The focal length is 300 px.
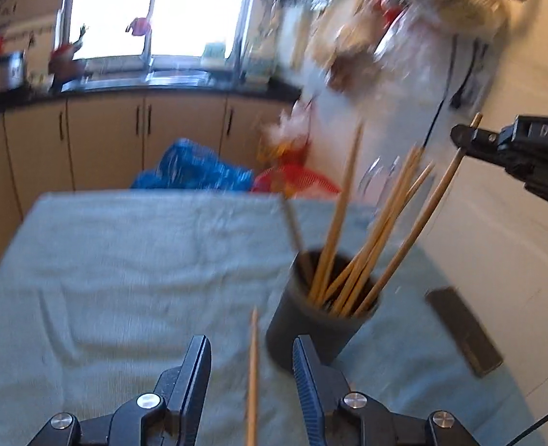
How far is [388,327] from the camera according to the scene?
0.343 metres

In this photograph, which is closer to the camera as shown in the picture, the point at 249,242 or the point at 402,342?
the point at 402,342

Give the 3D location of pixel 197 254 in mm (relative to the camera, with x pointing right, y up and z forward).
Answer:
(-99, -40, 376)

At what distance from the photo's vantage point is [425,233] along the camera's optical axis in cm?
68.0

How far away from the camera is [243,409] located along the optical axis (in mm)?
218

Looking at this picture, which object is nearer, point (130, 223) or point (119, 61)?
point (130, 223)

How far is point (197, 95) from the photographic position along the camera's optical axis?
1.218 meters

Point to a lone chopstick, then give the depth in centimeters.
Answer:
[251, 434], 19.9 centimeters

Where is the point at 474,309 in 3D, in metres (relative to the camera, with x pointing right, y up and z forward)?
(0.438, -0.166, 0.517)

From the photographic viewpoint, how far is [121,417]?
5.8cm

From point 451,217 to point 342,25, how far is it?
0.696 metres

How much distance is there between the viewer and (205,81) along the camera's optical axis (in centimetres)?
133.5

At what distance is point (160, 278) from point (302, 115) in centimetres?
100.0

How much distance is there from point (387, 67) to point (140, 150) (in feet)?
3.586

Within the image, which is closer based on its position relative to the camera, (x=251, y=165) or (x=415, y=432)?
(x=415, y=432)

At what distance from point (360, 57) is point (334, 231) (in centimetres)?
83.6

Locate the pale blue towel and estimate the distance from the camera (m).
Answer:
[100,283], 0.295 m

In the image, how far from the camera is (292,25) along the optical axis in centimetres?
131.7

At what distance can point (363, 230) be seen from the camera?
0.534 m
